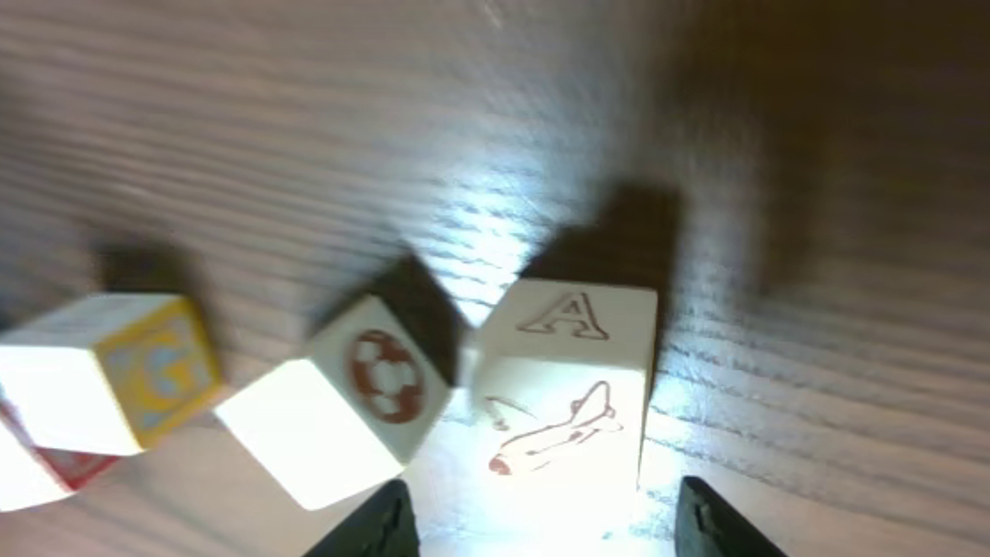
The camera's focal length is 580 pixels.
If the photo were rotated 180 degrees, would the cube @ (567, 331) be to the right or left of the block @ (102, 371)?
Left
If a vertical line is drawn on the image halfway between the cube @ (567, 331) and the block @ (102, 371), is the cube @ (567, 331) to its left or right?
Right
